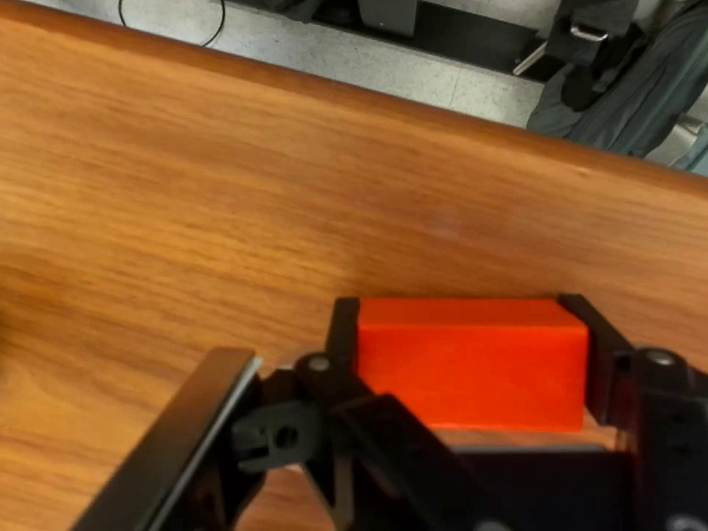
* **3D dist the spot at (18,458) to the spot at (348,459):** 16.1 centimetres
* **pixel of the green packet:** No green packet visible
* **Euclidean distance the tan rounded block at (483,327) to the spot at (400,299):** Tan rounded block not found
